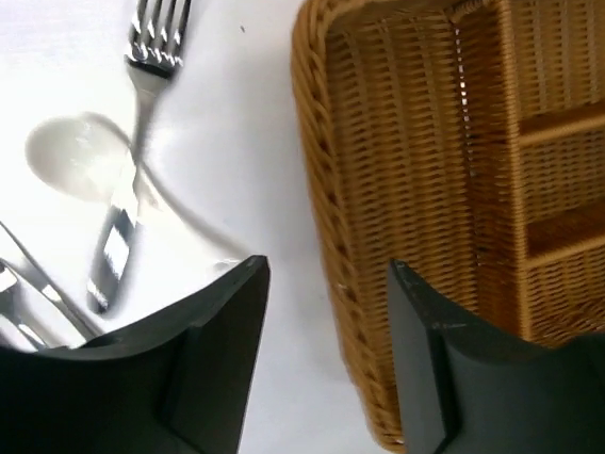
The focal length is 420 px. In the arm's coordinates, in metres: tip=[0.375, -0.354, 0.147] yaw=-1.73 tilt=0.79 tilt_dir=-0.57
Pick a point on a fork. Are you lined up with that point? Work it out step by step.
Fork: pixel (152, 57)
Where the gripper would land if lowered straight down: (257, 213)
Gap right in the picture ≈ -0.056 m
Gap up in the picture ≈ 0.090 m
Picture right, in the arm's axes = (cos(yaw), sin(yaw)) = (cos(-1.73), sin(-1.73)) = (-0.159, -0.987)
Picture up, in the arm's axes = (-sin(yaw), cos(yaw)) = (0.987, -0.159)
Move = gap right * picture right + gap up * picture up = -0.056 * (-0.159, -0.987) + 0.090 * (0.987, -0.159) = (0.098, 0.041) m
Goal = tip + move = (0.375, -0.354) + (0.098, 0.041) = (0.473, -0.313) m
Length of the move = sqrt(0.098^2 + 0.041^2) = 0.106 m
Lined up (within 0.02 m)? 0.106 >= 0.02, so no
